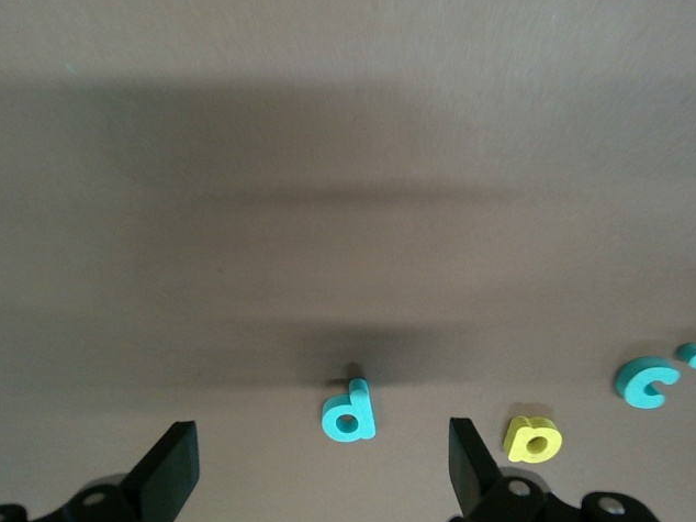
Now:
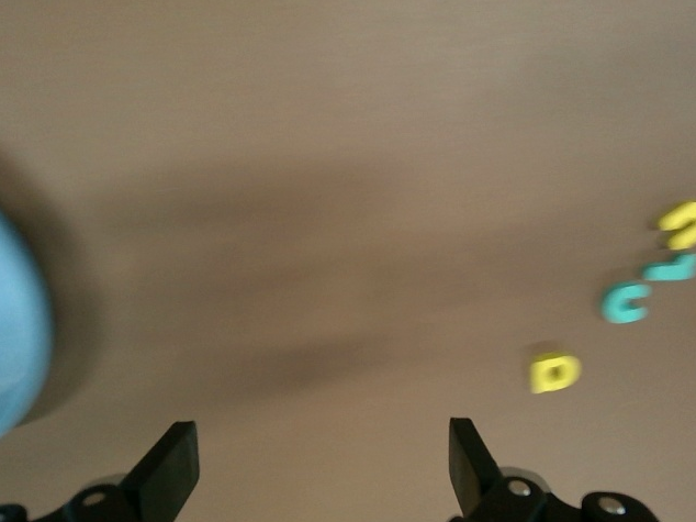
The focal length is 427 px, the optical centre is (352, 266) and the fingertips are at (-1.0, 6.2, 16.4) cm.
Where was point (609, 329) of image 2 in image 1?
[615, 409]
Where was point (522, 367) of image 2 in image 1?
[502, 426]
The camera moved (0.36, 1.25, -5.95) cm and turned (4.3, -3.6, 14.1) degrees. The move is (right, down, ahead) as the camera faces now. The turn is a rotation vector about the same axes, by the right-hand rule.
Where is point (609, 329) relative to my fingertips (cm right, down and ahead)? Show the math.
Match in image 1: (615, 409)
Lens distortion: small
With the camera's turn undone = (615, 409) rotated by (-4.3, 3.6, -14.1) degrees = (694, 375)
Disparity in x = 694 - 609 = 85 px
Pixels from centre = 694 - 352 = 342 px
Depth = (focal length · move right - pixels from centre · move ahead) / disparity = (427 · 0.36 - 342 · (-5.95)) / 85 = (153.72 - (-2034.9)) / 85 = 2188.62 / 85 = 25.7 cm
Right of the camera ≈ 15.7 cm
Down from the camera ≈ 3.8 cm
Offset = (right, down, depth) - fingertips = (15.7, 3.8, 25.7) - (-1.0, 6.2, 16.4) = (16.7, -2.4, 9.3) cm
Between the fingers? no
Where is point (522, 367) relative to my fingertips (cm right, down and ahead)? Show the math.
Match in image 1: (502, 426)
Lens distortion: small
With the camera's turn undone = (502, 426) rotated by (-4.3, 3.6, -14.1) degrees = (578, 421)
Disparity in x = 578 - 522 = 56 px
Pixels from centre = 578 - 352 = 226 px
Depth = (focal length · move right - pixels from centre · move ahead) / disparity = (427 · 0.36 - 226 · (-5.95)) / 56 = (153.72 - (-1344.7)) / 56 = 1498.42 / 56 = 26.8 cm
Right of the camera = (x - centre x) · depth / focal length = (522 - 352) · 26.8 / 427 = 10.7 cm
Down from the camera = (y - centre y) · depth / focal length = (367 - 266) · 26.8 / 427 = 6.3 cm
Offset = (right, down, depth) - fingertips = (10.7, 6.3, 26.8) - (-1.0, 6.2, 16.4) = (11.7, 0.1, 10.4) cm
Between the fingers? no
